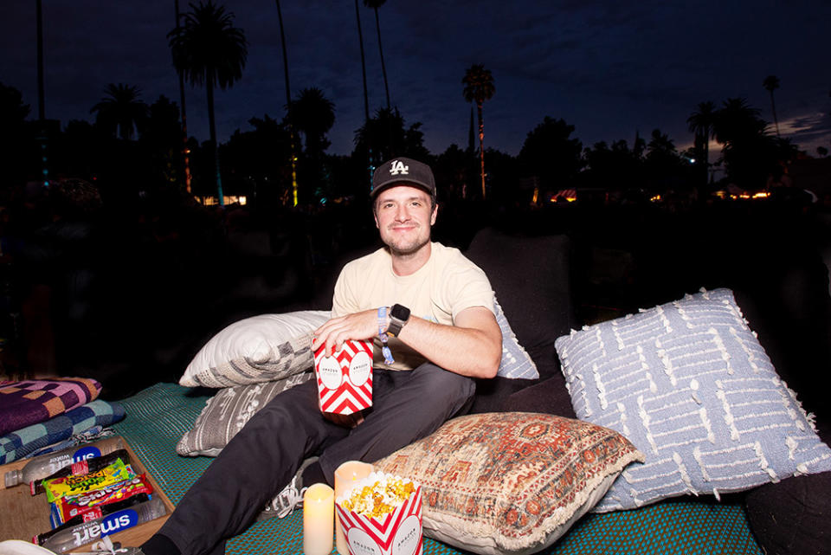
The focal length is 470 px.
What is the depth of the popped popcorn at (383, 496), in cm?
141.2
